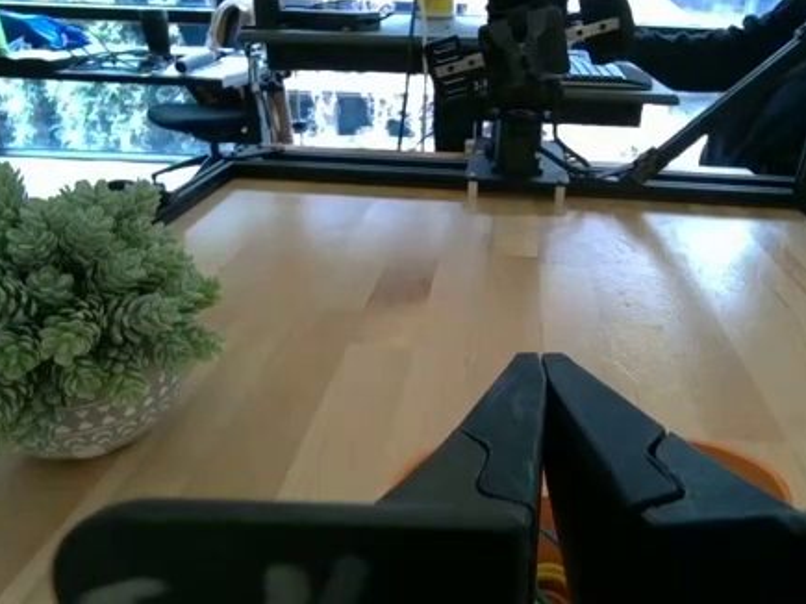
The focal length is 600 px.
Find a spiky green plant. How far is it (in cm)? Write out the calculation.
Pixel: (41, 304)
Endpoints: (44, 201), (44, 443)
Size in the image = 443 − 201 = 242 px
True size ≈ 11.0 cm
Depth = focal length × true size / size in the image = 600 × 11.0 / 242 = 27.3 cm
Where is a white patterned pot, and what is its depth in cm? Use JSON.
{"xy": [99, 427], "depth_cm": 29.3}
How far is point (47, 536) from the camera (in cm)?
27.4
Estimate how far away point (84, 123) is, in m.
3.335
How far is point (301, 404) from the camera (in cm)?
36.6
